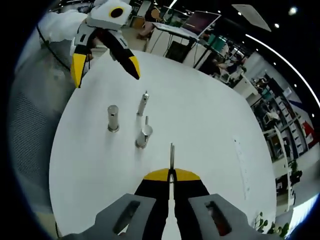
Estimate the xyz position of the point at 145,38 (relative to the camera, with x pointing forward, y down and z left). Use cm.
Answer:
(270.6, -285.5, 73.7)

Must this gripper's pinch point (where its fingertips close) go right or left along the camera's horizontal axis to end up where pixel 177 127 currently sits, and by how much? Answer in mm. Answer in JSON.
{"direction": "right", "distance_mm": 24}

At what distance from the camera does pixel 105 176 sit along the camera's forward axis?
0.154m

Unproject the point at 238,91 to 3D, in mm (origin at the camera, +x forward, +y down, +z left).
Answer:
(2730, -997, -2299)

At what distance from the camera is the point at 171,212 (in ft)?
0.521

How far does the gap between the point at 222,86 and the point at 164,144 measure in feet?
2.103

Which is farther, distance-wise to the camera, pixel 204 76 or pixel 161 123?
pixel 204 76

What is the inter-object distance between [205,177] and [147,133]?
0.632ft

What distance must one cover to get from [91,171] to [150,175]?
5.62 inches

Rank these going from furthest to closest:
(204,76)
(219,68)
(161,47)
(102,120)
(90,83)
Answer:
1. (219,68)
2. (161,47)
3. (204,76)
4. (90,83)
5. (102,120)

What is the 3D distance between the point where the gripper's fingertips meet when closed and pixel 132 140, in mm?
123

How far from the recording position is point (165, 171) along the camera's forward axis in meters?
0.103

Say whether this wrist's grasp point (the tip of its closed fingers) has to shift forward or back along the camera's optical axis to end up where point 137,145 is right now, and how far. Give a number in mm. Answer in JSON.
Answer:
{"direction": "forward", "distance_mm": 90}

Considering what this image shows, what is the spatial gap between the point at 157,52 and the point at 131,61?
6.488 feet

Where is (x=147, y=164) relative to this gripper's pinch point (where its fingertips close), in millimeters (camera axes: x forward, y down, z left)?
(77, 25, 44)

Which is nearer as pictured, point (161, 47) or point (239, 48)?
point (161, 47)

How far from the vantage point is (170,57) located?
1.956 meters

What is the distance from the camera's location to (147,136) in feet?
0.556

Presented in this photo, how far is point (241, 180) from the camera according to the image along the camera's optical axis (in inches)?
10.78

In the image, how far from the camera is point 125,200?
4.8cm

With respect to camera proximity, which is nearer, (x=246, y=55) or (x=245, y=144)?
(x=245, y=144)

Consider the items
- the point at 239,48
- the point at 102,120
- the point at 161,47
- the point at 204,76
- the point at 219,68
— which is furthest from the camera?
the point at 239,48

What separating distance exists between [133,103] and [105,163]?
6.59 inches

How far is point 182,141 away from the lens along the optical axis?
268 millimetres

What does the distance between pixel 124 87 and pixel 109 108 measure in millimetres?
153

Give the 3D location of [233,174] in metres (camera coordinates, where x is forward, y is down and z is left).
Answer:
(0.275, 0.178, -0.226)

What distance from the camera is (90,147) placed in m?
0.169
